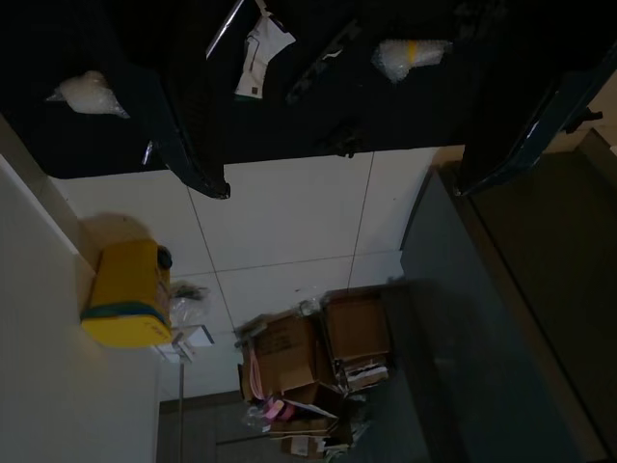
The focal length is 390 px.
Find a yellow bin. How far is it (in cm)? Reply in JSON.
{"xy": [127, 313], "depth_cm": 104.8}
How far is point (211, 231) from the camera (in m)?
1.23
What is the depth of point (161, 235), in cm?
121.0
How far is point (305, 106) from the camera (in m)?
0.92
